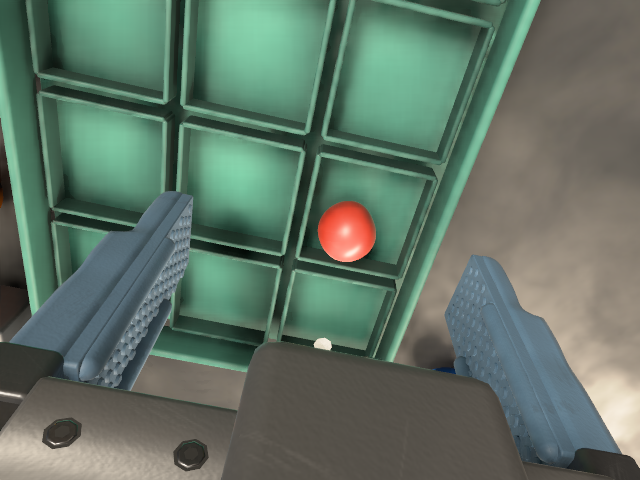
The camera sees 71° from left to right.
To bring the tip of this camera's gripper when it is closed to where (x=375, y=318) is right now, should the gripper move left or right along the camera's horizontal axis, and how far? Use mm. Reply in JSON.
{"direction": "right", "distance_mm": 25}

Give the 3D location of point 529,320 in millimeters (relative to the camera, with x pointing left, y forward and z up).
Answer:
(-58, 125, -22)

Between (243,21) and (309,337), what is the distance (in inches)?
5.72

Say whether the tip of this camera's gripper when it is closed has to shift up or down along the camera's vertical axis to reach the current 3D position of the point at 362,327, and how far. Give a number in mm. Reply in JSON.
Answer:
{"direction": "down", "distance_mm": 37}

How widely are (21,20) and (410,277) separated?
165 mm

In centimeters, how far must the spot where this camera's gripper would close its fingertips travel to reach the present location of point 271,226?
4.6

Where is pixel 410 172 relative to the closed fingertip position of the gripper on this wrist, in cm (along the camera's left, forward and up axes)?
(-3.1, 0.9, 3.1)

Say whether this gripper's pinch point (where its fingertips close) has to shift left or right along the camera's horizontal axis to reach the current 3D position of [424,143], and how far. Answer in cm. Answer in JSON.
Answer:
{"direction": "right", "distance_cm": 3.8}

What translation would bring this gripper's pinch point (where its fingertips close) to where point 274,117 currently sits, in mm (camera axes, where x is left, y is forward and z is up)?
(19, 9, 52)

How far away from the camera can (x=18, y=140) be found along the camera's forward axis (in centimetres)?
15.8

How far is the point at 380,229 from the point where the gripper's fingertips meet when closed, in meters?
0.044

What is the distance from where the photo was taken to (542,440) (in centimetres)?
9.3

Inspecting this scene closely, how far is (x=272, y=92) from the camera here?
0.167 metres

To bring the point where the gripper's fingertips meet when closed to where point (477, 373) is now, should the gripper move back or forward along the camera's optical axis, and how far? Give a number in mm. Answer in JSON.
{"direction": "back", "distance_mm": 26}

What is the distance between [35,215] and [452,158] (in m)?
0.162

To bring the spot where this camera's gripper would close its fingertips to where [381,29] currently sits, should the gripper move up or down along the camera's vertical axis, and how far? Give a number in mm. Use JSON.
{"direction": "up", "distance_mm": 78}

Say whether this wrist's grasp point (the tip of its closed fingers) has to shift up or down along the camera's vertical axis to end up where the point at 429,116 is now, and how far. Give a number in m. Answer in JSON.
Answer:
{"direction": "up", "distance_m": 0.053}

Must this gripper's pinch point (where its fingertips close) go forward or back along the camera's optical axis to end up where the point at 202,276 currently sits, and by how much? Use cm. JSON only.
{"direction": "forward", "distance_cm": 5.3}

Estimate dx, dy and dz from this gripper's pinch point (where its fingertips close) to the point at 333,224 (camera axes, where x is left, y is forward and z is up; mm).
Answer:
(-3, 16, 12)

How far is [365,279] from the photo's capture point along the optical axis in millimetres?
195
